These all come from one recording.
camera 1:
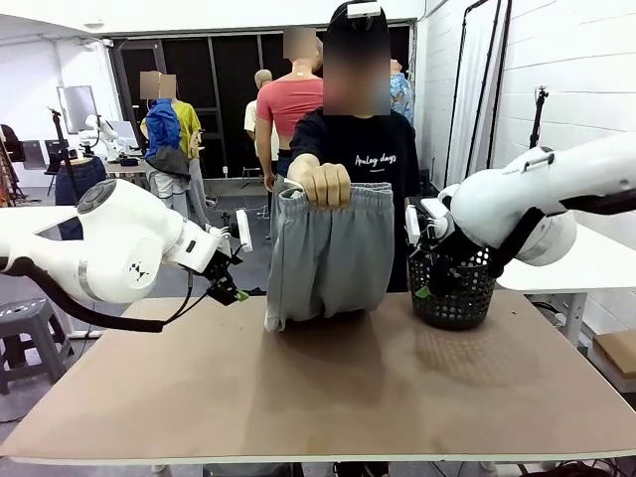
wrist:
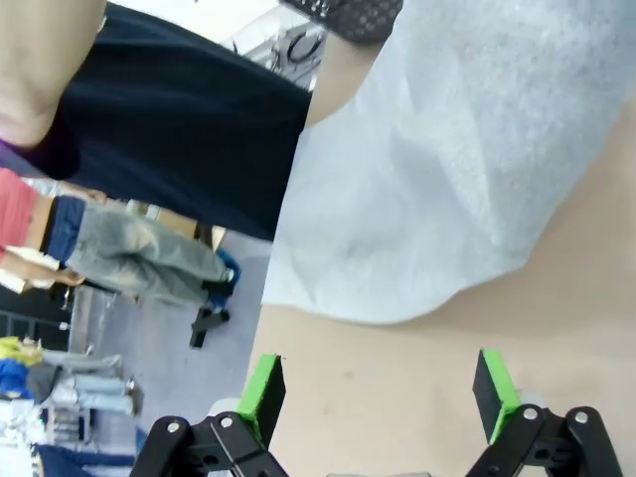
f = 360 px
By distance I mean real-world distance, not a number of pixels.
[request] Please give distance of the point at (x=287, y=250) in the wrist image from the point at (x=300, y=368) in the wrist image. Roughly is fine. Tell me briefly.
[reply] ~17 cm
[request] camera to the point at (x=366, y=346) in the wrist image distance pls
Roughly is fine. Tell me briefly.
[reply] Roughly 40 cm.
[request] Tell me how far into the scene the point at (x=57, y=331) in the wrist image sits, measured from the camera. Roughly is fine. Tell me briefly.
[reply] Around 396 cm.
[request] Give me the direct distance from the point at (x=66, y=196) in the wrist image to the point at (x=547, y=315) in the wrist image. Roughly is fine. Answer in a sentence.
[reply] They're about 182 cm apart.
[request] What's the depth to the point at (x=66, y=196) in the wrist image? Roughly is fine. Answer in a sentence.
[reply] The point at (x=66, y=196) in the wrist image sits about 141 cm away.
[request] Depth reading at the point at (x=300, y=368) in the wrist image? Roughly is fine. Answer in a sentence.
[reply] I'd estimate 46 cm.
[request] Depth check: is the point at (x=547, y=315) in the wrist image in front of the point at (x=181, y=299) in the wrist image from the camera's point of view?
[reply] yes
